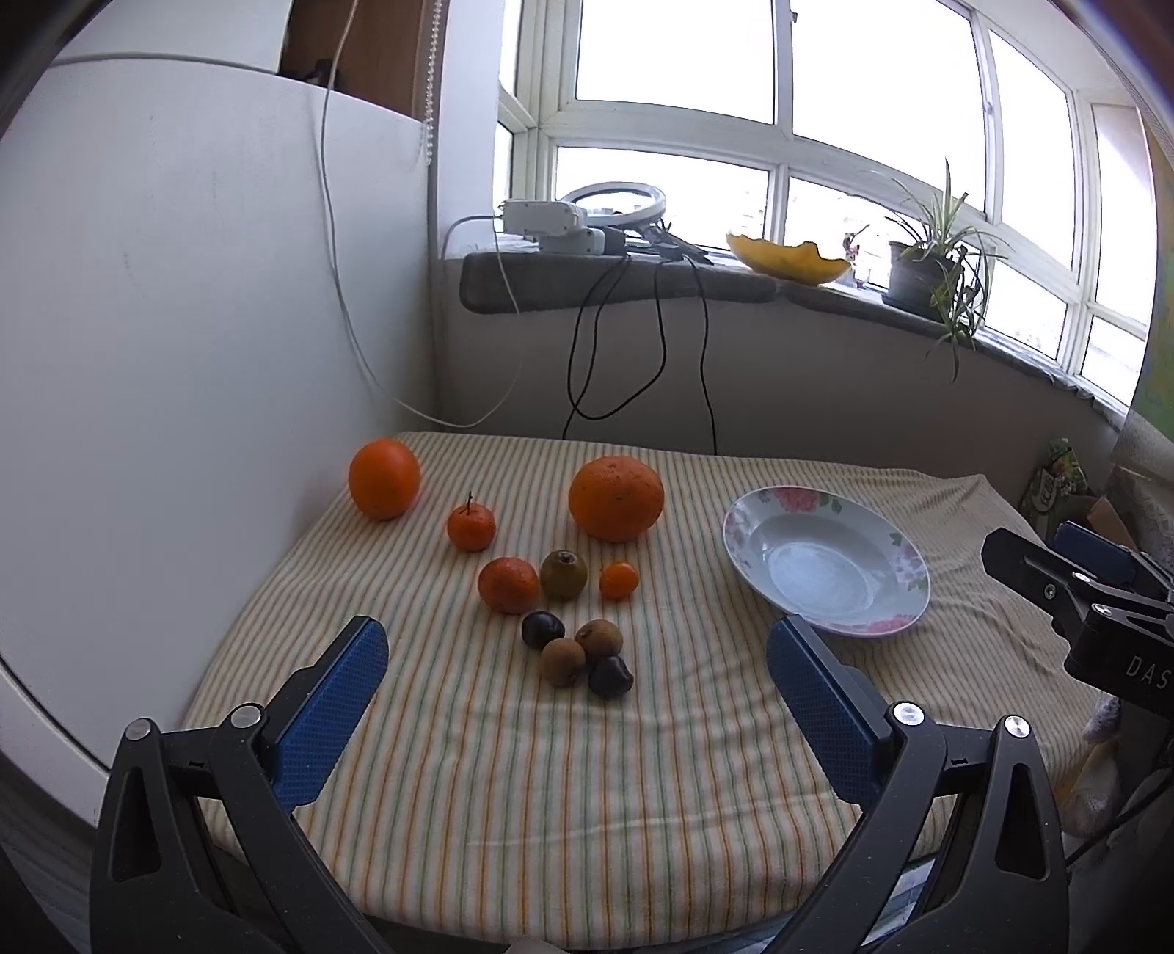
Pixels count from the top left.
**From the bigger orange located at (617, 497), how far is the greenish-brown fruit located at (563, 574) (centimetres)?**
7.4 centimetres

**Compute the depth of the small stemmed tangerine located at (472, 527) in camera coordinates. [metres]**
0.330 metres

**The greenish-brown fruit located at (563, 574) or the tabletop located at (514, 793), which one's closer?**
the tabletop

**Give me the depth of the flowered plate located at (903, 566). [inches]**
11.5 inches

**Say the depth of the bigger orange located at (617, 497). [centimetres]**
33.3 centimetres

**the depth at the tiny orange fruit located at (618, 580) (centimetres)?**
30.0 centimetres

